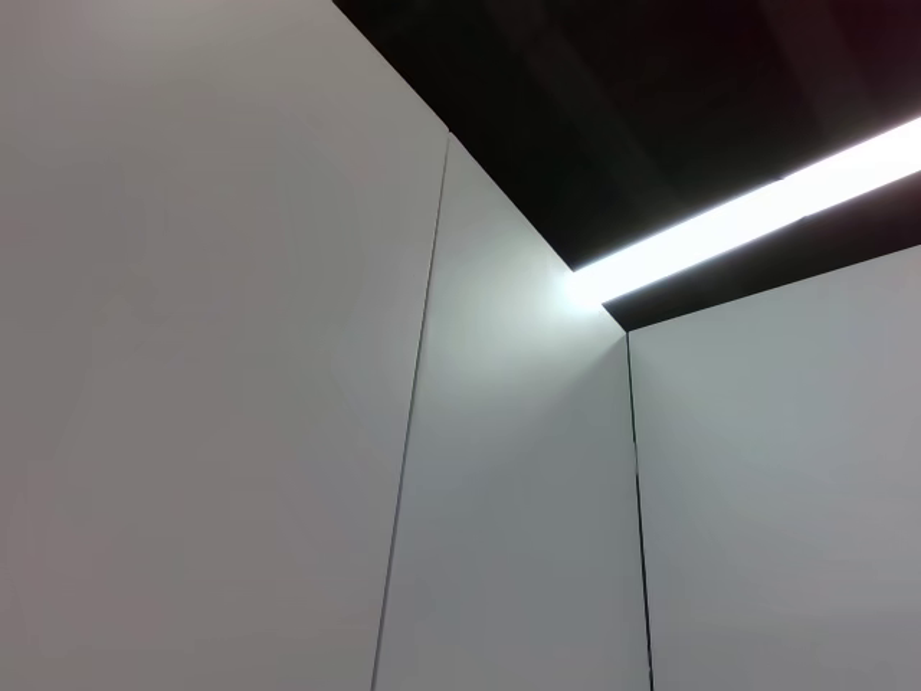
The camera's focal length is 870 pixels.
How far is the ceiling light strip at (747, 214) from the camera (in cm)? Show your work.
Physical size: about 14.8 cm
Edge pixels: (740, 196), (758, 238)
Apparent size = sqrt((758 - 740)^2 + (238 - 196)^2) = 46 px
Distance = focal length * physical size / apparent size = 870 * 14.8 / 46 = 279.9 cm
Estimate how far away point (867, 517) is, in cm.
87.6
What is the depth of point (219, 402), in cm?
52.3
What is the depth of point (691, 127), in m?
2.86
